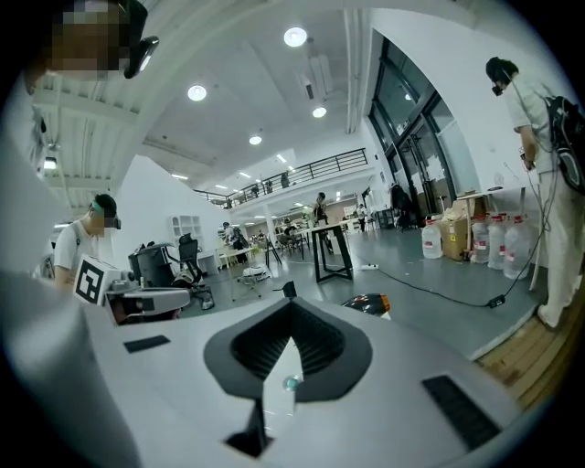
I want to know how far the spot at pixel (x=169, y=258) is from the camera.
I'd say 72.6 inches.
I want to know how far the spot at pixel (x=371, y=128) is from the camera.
I'd say 160.9 inches.
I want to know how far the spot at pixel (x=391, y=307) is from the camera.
I'd say 36.7 inches.
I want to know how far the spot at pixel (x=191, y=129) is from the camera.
I'd say 150.1 inches.
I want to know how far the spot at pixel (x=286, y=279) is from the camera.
I'd say 88.5 inches.
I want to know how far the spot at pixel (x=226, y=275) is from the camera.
I'd say 130.4 inches.
